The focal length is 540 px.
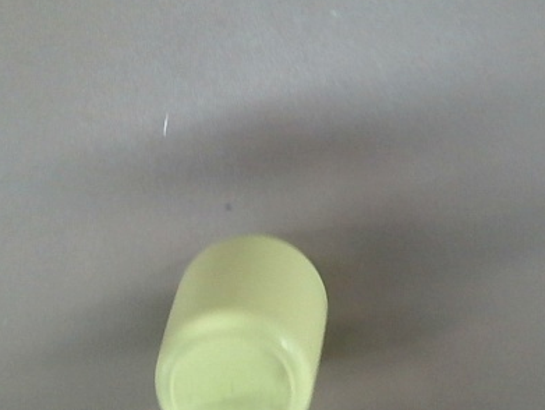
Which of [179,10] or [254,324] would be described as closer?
[254,324]

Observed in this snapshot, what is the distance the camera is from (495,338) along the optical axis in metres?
0.27

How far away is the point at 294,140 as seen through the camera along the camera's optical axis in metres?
0.26

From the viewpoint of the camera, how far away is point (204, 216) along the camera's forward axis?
0.26 metres

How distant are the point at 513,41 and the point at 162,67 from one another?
16.1 centimetres

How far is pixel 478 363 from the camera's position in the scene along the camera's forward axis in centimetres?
27.0

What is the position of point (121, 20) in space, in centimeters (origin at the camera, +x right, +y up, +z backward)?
(-6.8, 8.4, -25.1)

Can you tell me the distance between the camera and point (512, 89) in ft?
0.81

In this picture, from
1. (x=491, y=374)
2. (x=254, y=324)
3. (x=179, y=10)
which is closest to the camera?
(x=254, y=324)

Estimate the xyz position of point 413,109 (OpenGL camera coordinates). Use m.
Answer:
(0.066, 0.044, -0.252)

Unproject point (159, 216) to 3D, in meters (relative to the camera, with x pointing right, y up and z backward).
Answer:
(-0.055, -0.006, -0.265)

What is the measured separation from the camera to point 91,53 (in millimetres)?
254

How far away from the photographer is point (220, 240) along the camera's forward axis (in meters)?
0.27

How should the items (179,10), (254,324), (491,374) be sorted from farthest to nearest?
(491,374), (179,10), (254,324)

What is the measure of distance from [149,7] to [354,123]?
107mm

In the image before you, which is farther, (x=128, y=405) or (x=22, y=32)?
(x=128, y=405)

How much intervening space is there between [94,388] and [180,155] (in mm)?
131

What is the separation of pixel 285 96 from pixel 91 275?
0.13 metres

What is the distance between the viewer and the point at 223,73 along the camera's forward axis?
0.830 ft

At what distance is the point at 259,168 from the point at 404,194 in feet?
0.23

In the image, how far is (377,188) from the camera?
0.26 metres

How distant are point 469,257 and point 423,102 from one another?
7.9 centimetres

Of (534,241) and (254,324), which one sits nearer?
(254,324)
